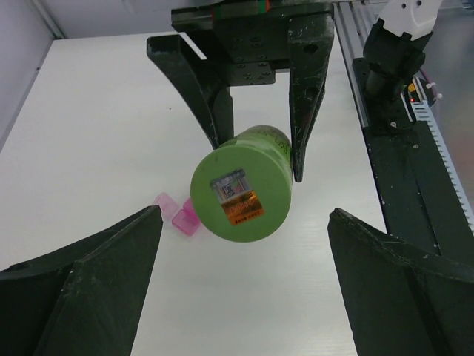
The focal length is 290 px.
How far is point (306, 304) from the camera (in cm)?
39.7
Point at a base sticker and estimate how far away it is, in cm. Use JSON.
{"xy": [239, 200], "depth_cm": 13.7}
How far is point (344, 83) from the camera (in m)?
0.587
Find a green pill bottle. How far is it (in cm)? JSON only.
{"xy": [242, 181], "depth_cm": 13.4}
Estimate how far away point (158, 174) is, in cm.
51.7
